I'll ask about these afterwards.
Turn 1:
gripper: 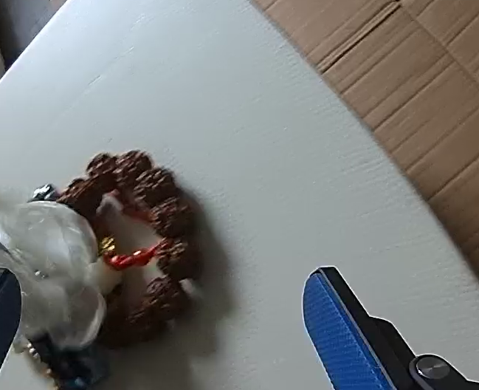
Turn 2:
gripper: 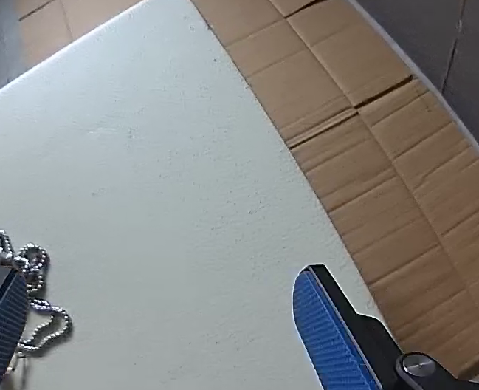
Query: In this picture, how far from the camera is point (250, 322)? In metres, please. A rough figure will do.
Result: around 0.20 meters
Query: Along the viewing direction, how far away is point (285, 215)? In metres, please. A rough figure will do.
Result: around 0.21 meters
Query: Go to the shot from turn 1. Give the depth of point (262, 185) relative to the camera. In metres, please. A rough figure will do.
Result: around 0.19 meters
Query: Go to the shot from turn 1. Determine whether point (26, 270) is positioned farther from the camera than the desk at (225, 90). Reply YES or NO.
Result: NO
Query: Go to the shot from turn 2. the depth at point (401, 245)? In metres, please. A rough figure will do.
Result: around 0.63 meters
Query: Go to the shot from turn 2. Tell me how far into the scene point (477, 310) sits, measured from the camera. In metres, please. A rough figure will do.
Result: around 0.57 meters
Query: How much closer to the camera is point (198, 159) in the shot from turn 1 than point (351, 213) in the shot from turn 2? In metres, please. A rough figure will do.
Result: 0.46 meters
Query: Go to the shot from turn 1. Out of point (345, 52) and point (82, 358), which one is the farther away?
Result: point (345, 52)
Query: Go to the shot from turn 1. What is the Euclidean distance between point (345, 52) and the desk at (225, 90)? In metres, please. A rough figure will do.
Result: around 0.52 meters
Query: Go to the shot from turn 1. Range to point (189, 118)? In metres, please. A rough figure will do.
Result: around 0.22 meters
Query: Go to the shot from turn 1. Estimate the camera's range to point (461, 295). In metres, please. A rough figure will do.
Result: around 0.14 meters
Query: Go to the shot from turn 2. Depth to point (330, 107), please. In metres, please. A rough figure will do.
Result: around 0.75 meters
